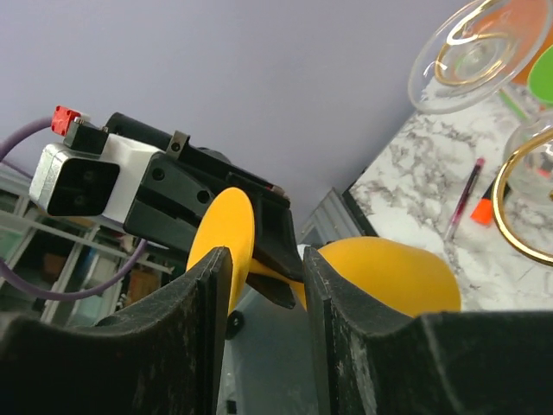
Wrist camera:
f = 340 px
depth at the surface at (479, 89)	15.9 cm
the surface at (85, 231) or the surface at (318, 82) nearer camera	The surface at (318, 82)
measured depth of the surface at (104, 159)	21.7 cm
